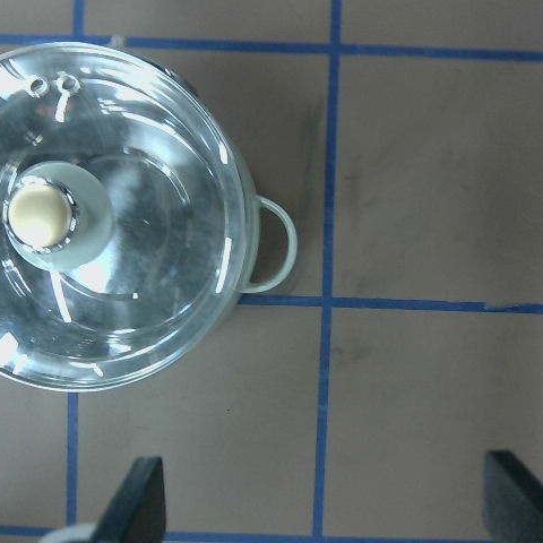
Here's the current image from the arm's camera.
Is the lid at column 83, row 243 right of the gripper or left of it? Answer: Left
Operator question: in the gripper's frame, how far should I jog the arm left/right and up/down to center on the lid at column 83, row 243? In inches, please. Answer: Left: 5.4 inches, up: 2.4 inches
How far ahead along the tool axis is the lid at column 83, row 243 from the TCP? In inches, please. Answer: ~7.0 inches
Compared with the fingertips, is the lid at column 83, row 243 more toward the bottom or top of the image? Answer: Top
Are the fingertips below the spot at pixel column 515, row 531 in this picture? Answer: No
